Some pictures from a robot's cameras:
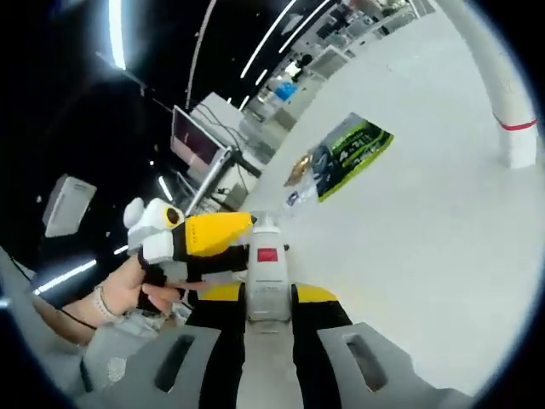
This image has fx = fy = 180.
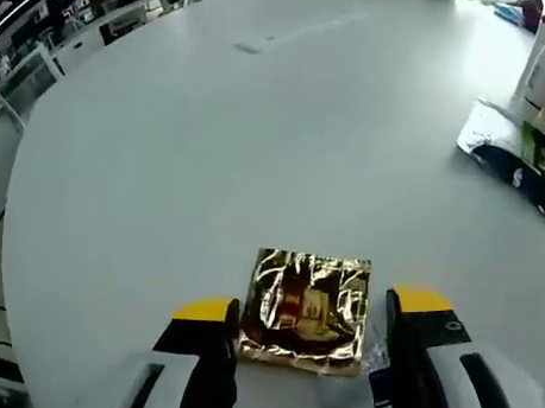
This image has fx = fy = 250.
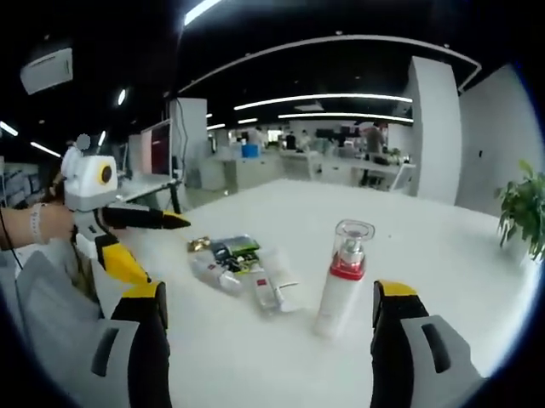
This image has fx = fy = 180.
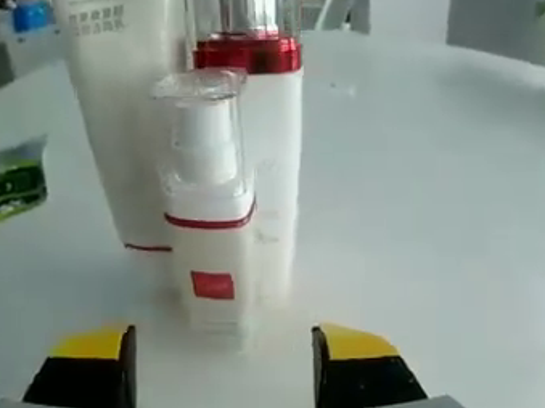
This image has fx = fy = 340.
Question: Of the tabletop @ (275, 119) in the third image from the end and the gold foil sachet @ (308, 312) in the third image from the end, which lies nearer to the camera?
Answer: the gold foil sachet

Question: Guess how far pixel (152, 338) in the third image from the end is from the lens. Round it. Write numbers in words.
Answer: twelve centimetres

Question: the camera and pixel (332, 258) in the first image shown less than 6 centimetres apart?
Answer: no

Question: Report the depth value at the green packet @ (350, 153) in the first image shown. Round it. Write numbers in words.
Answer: twenty-one centimetres

